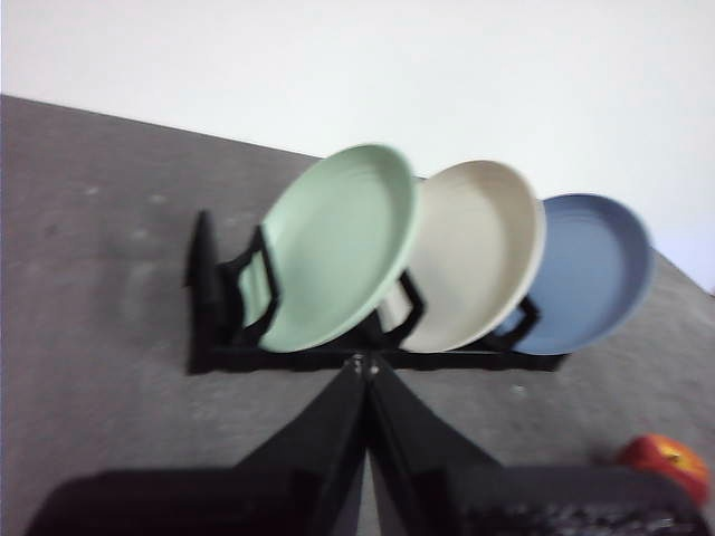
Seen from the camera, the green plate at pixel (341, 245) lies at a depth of 0.448 m.
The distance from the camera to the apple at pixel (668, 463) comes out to 0.418 m.
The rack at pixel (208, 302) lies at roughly 0.366 m from the camera.
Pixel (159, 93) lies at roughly 0.685 m from the camera.
